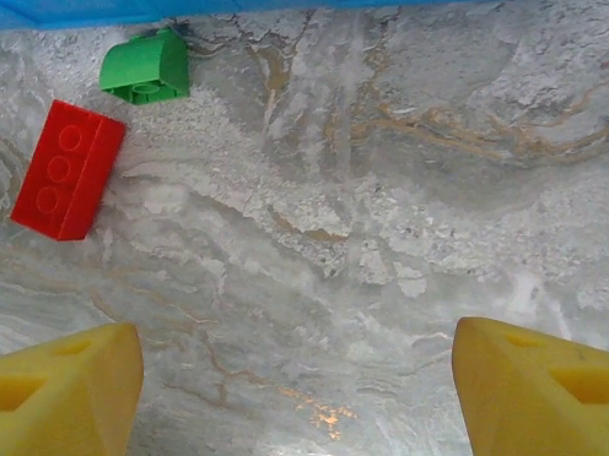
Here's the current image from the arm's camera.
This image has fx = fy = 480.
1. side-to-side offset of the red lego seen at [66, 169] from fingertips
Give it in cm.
I'd say 11.2 cm left.
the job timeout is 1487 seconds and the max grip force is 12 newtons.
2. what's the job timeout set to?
the job timeout is 1487 seconds.
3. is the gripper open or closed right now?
it's open
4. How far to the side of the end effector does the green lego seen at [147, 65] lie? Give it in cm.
Should be 6.7 cm left.
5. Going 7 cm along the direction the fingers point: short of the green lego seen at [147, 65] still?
yes
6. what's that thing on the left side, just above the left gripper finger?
it's a red toy building brick with round studs on it.
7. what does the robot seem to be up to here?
it looks like it's getting ready to pick up toy building bricks.
